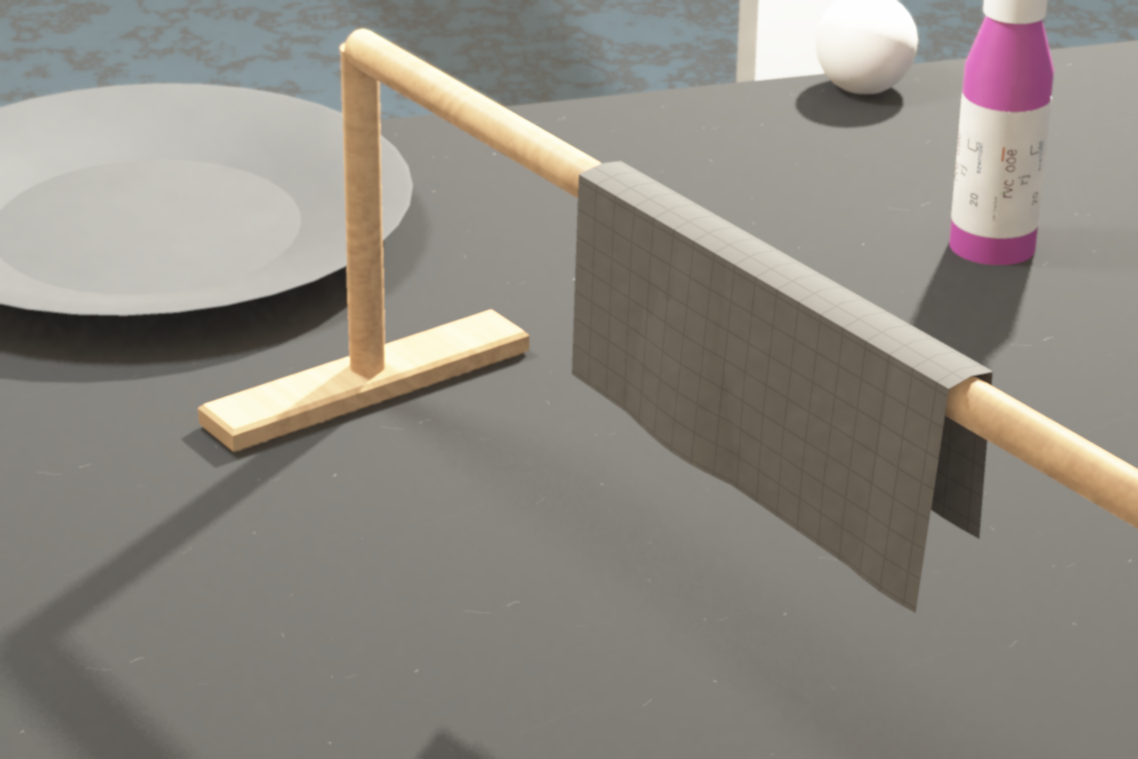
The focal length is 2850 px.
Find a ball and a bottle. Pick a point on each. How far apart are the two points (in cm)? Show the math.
Ball: at (866, 44), depth ≈ 156.6 cm
Bottle: at (1003, 135), depth ≈ 138.4 cm
Offset across the image ≈ 8.1 cm
Depth offset = 156.6 - 138.4 = 18.2 cm
Distance = √(offset across the image² + depth offset²) = √(8.1² + 18.2²) = 19.9 cm
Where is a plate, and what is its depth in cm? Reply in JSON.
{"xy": [173, 197], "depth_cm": 146.5}
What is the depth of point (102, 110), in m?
1.527
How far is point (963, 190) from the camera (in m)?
1.410
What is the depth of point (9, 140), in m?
1.497
